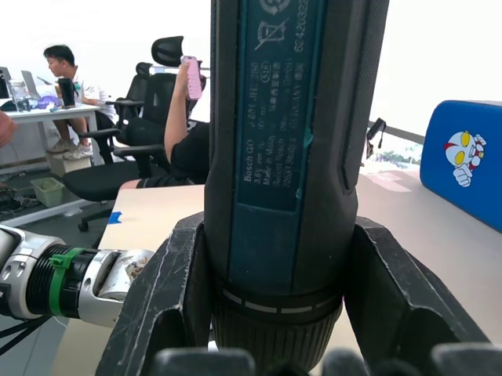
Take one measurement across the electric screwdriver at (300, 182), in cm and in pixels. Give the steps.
Real size ≈ 3.2 cm
Endpoints: (207, 179), (356, 185)
Size in pixels = √((356 − 207)² + (185 − 179)²) = 149 px
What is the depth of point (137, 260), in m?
0.242
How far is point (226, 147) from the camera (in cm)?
6.1
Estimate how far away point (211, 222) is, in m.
0.069
